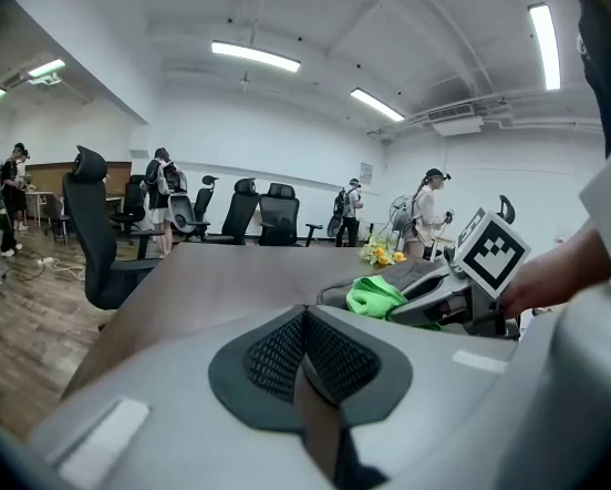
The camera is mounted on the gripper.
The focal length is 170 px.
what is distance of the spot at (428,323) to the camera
Its depth is about 0.179 metres.
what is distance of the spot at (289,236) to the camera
Its depth is about 1.915 metres.
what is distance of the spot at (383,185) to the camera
Its depth is about 4.201 metres.
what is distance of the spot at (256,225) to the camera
Its depth is about 3.397 metres.
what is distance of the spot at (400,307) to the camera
Its depth is about 0.210 metres.
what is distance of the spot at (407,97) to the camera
Its depth is about 2.155 metres.
